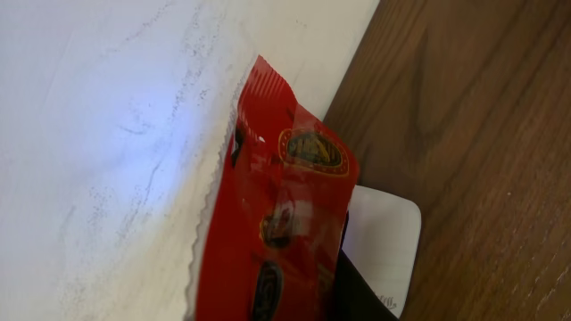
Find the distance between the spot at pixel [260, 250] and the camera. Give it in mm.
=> 72 mm from the camera.
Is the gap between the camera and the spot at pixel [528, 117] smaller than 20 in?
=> Yep.
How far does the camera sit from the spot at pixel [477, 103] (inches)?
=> Estimated at 8.2 in.
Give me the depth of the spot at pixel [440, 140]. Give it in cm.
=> 22.1 cm or so.
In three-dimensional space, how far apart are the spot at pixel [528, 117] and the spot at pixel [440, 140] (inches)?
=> I get 2.1 in.
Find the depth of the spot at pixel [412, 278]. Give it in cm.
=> Around 20.9 cm.
